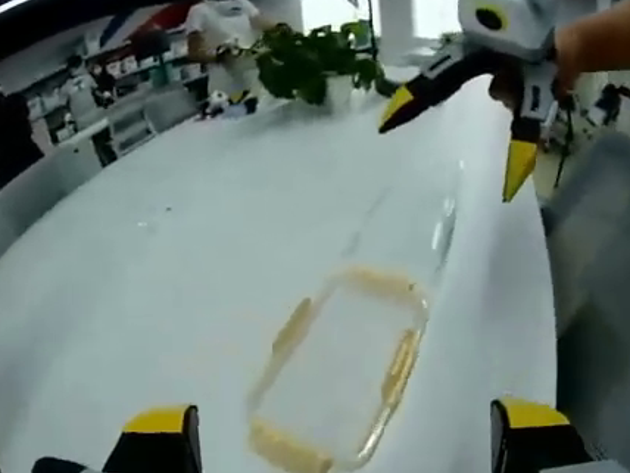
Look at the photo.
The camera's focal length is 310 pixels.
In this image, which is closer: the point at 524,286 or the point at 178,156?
The point at 524,286

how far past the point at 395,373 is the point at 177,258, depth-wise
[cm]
About 19.9 cm

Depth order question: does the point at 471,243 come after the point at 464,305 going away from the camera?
Yes

